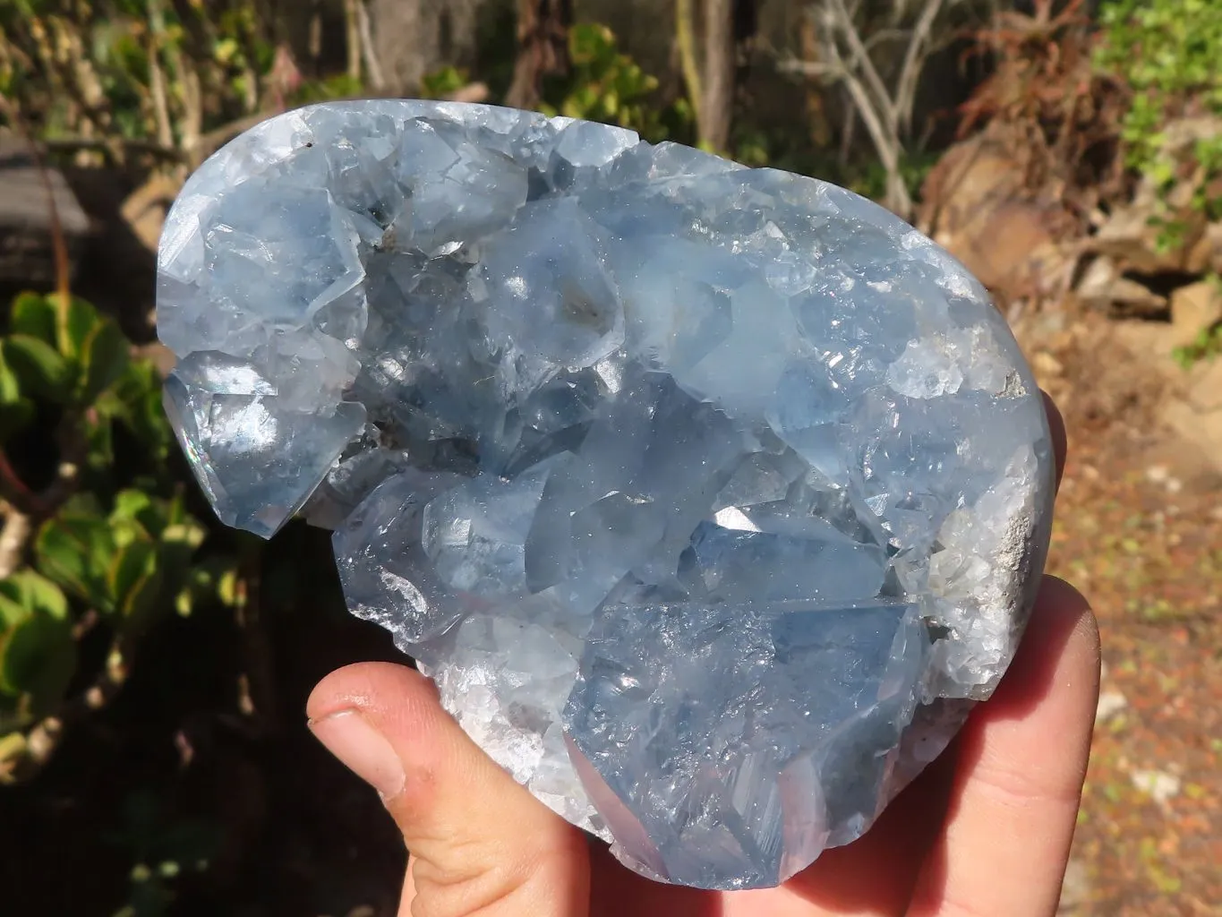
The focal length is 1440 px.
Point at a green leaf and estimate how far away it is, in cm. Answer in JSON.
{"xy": [77, 555], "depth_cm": 54.3}
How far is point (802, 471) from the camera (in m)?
0.385
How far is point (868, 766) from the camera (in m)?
0.369
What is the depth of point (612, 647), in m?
0.371
